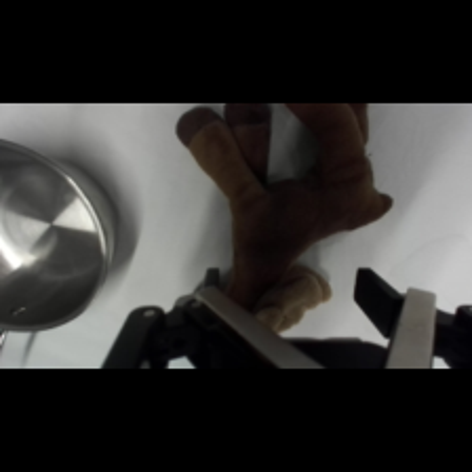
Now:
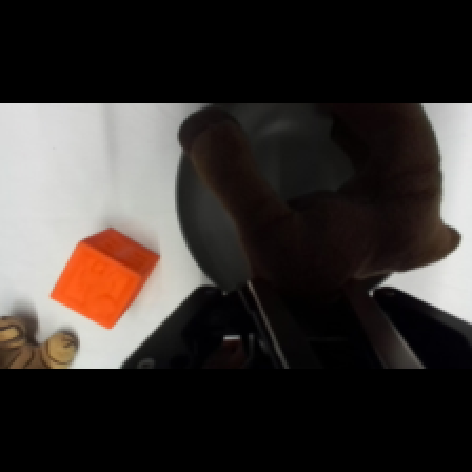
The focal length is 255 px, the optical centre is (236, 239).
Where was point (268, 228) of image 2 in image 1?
moved
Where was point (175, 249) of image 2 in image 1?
out of view
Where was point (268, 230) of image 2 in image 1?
moved
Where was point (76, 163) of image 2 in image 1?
out of view
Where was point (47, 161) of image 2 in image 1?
out of view
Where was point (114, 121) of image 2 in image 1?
out of view
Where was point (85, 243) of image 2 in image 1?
out of view
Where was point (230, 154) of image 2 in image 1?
moved
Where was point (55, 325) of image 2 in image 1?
out of view
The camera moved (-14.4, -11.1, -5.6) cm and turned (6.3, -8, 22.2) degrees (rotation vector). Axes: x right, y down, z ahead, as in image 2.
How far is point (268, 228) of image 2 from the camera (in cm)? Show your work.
In image 1: it moved, so can't triangulate
Depth: about 11.4 cm
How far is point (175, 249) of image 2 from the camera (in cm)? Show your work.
In image 1: out of view, so can't triangulate
Depth: about 24.4 cm
